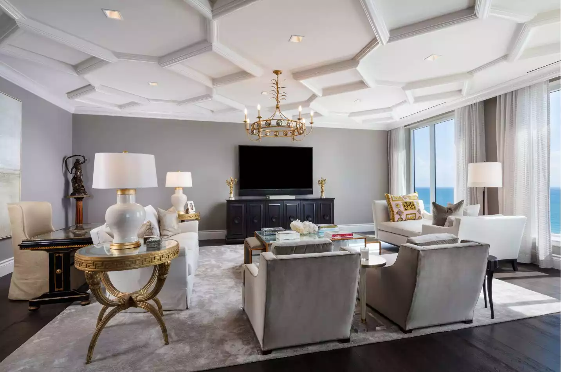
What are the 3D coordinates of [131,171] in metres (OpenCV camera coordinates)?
(-1.05, -0.10, 2.12)

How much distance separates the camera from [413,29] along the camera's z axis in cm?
268

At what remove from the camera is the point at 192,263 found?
298cm

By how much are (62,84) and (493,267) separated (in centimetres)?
556

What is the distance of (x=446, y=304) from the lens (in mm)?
2262

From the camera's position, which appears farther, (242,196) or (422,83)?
(242,196)

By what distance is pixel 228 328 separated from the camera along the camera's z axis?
2.35 m

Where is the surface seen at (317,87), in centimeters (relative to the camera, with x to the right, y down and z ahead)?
(55, -145, 441)

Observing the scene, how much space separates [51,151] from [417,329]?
561 centimetres

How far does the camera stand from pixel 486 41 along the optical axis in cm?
298

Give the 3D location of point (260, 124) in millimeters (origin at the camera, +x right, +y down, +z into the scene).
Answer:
(-238, -741, 3633)

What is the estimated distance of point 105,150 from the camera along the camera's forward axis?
5.70 m

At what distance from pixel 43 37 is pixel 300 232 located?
337 centimetres

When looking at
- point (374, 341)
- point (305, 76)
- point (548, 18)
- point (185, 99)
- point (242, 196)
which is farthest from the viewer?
point (242, 196)

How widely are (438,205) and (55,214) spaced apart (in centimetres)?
598

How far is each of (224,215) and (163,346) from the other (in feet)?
13.9

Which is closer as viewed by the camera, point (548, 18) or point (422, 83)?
point (548, 18)

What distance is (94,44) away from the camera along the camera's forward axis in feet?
9.81

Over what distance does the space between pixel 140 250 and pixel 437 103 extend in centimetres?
526

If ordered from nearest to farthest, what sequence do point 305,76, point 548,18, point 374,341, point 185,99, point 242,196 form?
point 374,341 < point 548,18 < point 305,76 < point 185,99 < point 242,196

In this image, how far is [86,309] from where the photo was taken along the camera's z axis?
9.00 ft

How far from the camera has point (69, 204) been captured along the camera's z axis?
17.9ft

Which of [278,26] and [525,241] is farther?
[525,241]
